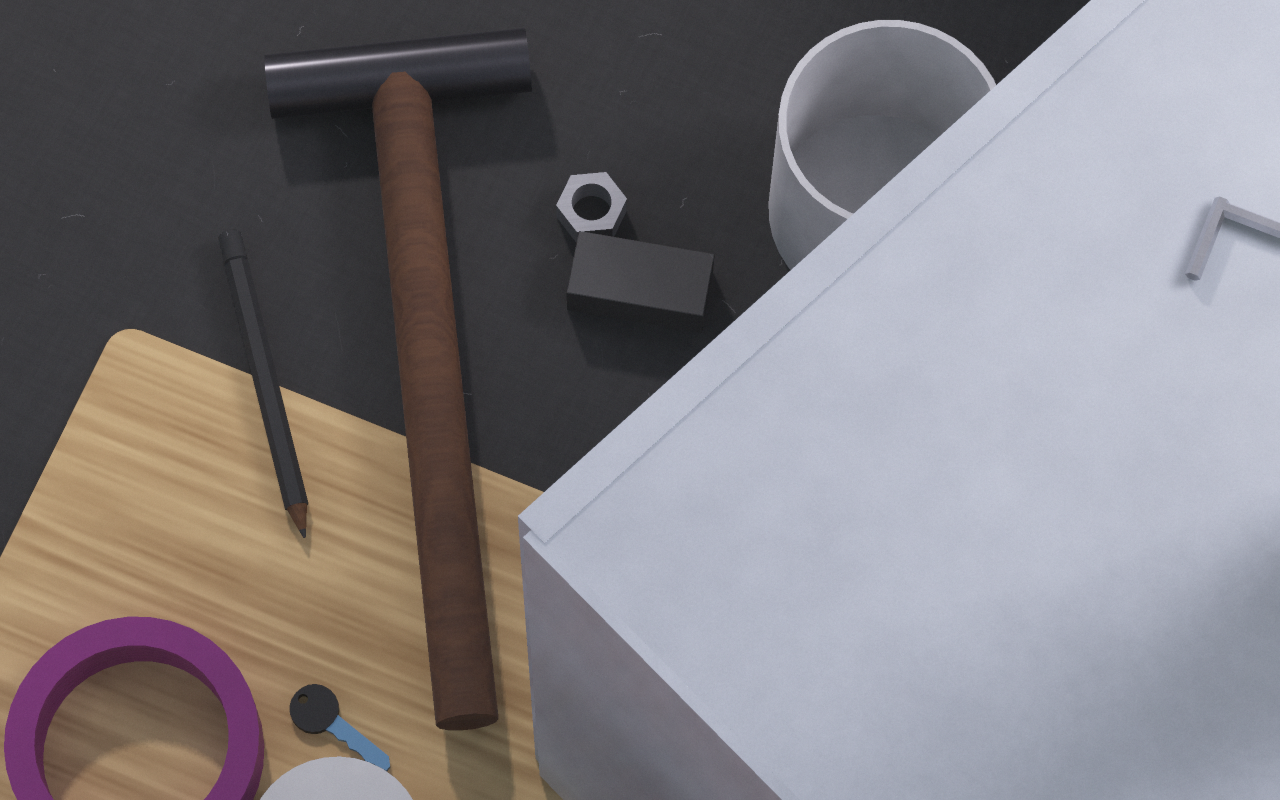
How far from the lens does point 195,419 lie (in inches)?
58.16

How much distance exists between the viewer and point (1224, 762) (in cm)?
110.6

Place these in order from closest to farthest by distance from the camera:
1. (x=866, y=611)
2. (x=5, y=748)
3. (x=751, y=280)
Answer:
(x=866, y=611) < (x=5, y=748) < (x=751, y=280)

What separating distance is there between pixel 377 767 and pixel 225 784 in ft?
0.195

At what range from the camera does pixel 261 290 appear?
1499 millimetres

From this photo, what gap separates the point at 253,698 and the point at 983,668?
418mm

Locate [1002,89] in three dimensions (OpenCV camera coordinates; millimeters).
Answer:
(119, -102, 1179)

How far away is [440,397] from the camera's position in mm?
1455

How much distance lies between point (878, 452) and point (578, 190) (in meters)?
0.394

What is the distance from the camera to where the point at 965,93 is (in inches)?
57.67

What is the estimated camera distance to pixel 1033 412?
1143 mm

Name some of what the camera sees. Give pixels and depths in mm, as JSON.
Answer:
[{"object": "nut", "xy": [591, 188], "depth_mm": 1507}, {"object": "block", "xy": [640, 281], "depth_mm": 1480}]

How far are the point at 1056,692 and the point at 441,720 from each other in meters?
0.369

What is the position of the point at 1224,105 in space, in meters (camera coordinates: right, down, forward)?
(0.192, -0.097, 1.179)

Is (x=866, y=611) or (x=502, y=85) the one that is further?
(x=502, y=85)

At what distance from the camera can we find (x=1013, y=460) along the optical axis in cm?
113.7

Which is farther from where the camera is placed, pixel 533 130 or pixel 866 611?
pixel 533 130

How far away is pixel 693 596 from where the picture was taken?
1.121 metres
